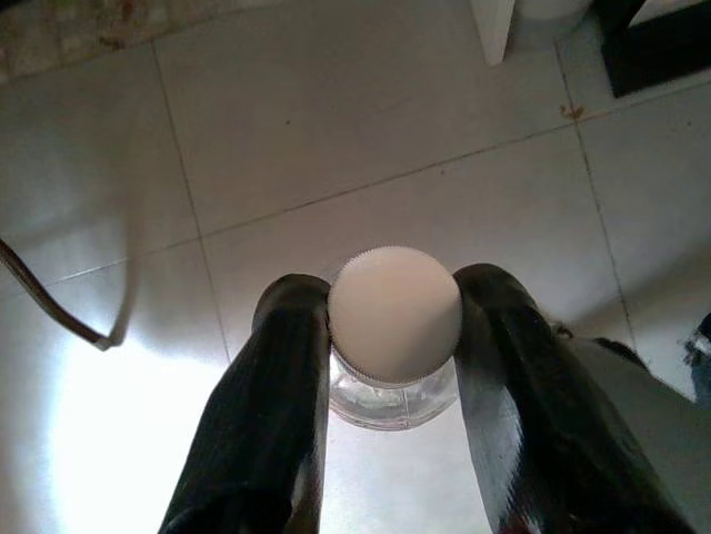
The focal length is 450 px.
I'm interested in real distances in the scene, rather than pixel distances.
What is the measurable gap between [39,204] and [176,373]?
0.401 meters

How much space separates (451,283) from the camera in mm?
90

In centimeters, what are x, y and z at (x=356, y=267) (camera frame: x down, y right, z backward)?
(0.0, -0.1, -9.1)

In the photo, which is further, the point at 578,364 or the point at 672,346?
the point at 672,346

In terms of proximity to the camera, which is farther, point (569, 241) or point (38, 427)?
point (38, 427)

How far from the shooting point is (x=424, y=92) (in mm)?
633

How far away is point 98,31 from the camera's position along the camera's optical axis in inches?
29.97

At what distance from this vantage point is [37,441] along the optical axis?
0.799 metres

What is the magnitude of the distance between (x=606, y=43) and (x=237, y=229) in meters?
0.561

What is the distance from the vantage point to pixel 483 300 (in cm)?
8.1

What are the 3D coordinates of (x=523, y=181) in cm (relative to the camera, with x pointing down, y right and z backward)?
(-11.2, 22.2, -60.7)

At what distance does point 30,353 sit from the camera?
2.621ft

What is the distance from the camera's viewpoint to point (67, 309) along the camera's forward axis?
778 millimetres

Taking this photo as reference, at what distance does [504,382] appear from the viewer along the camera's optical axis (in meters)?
0.065

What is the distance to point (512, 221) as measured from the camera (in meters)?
0.611

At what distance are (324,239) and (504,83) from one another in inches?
12.95

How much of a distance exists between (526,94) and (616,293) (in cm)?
28.8

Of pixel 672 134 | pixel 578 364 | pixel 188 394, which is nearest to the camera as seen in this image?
pixel 578 364

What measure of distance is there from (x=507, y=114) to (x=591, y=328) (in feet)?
1.007

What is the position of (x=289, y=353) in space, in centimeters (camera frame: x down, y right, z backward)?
(1.3, -1.0, -6.7)

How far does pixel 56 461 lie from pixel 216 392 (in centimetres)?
94.5

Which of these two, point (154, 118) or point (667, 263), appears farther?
point (154, 118)

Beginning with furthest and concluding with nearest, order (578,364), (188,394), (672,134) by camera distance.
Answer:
(188,394), (672,134), (578,364)
